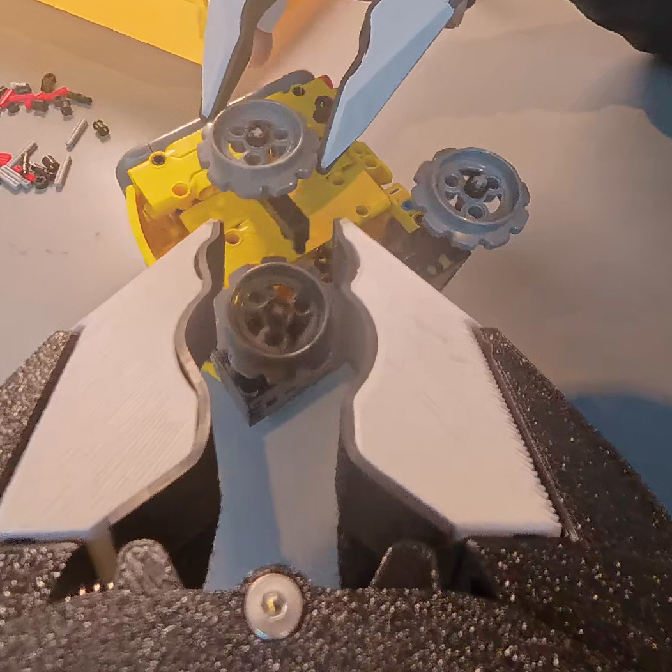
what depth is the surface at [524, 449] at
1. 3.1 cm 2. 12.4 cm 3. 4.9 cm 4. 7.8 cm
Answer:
4
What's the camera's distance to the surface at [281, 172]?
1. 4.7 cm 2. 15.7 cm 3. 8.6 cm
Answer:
2
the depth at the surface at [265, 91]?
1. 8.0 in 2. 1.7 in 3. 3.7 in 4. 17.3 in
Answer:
1
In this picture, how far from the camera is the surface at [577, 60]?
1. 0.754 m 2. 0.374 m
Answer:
2
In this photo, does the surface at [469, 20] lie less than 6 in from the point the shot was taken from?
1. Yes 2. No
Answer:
2
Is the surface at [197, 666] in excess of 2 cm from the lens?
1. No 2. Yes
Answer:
2
